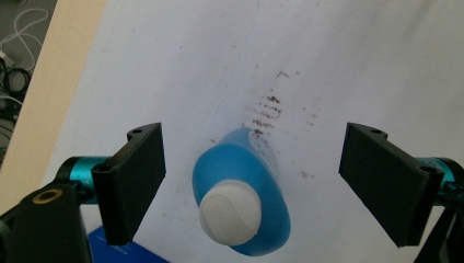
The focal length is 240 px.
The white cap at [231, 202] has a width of 30 mm.
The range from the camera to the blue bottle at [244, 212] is 115 mm.
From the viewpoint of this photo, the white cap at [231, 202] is 116 mm away.
